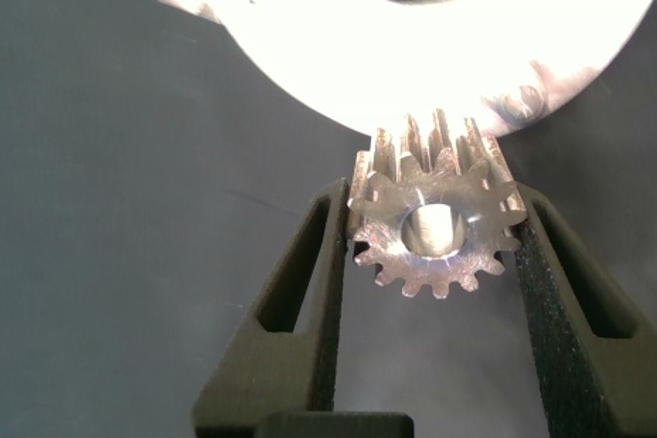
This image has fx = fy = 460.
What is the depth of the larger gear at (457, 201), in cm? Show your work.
Physical span ≈ 3.8 cm
Endpoints: (351, 223), (515, 189)
Span in the image = √((515 − 351)² + (223 − 189)²) = 167 px
Distance from the camera = focal length × physical span / span in the image = 460 × 3.8 / 167 = 10.5 cm
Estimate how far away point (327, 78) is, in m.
0.161
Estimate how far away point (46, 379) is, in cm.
28.5
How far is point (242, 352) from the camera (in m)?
0.072
